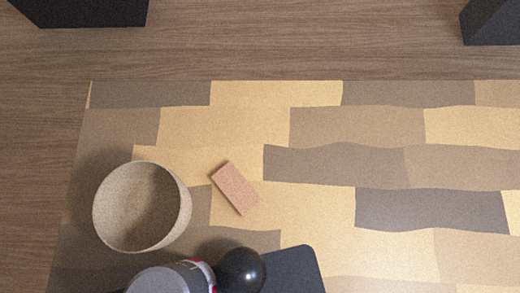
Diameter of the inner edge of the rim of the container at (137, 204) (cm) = 10
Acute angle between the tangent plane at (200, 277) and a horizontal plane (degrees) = 90
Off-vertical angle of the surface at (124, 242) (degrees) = 5
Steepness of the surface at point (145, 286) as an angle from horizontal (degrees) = 0
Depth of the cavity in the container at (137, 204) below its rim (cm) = 6
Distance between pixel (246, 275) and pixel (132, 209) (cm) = 19
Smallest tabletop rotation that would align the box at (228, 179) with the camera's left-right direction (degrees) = 50
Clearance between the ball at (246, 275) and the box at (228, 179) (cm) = 4
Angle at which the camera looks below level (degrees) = 73
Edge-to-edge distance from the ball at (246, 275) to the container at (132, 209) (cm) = 6
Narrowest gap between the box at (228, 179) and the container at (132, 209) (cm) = 3
